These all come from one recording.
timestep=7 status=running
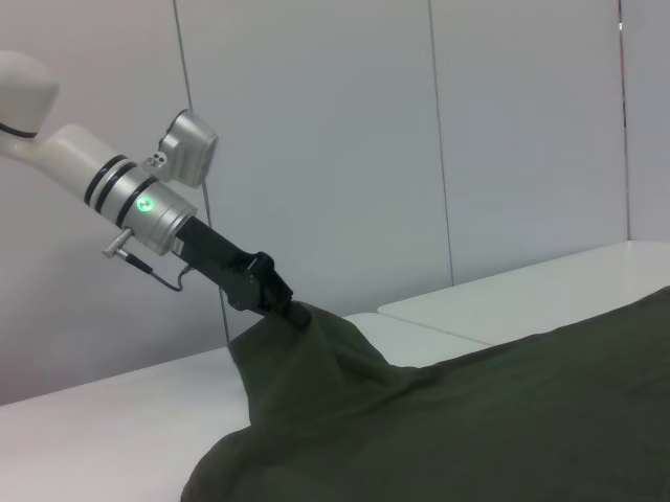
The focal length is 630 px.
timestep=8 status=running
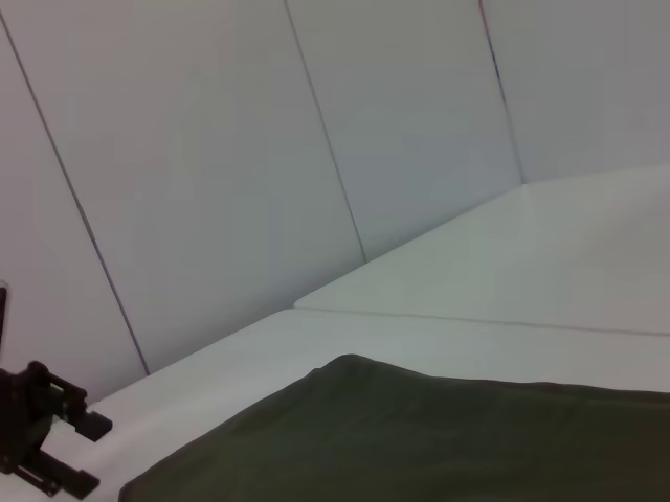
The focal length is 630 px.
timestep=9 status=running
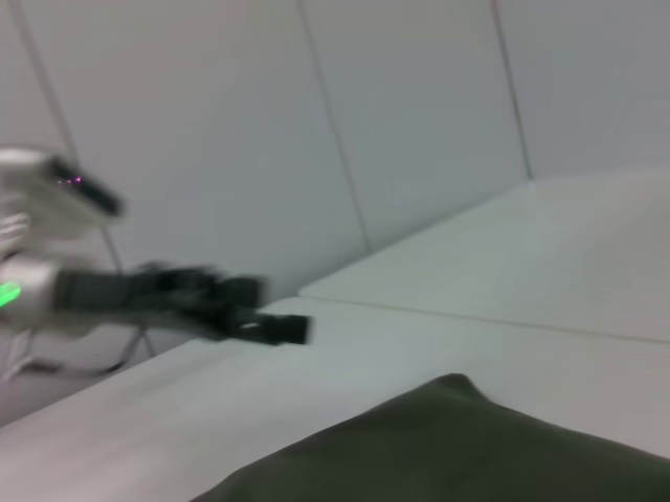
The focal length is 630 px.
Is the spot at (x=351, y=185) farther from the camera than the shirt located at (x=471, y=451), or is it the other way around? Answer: the spot at (x=351, y=185)
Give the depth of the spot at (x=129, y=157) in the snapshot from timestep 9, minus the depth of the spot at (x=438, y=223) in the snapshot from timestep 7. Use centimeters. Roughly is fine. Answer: -20 cm
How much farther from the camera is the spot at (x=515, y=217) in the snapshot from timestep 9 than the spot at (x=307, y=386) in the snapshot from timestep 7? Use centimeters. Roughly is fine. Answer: 44 cm
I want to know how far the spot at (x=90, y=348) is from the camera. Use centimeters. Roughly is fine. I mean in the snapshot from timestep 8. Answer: 85 cm
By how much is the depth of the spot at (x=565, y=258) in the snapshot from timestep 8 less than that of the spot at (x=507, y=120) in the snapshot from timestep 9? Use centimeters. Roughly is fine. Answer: 51 cm
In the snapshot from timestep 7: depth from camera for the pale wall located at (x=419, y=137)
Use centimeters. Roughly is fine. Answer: 103 cm
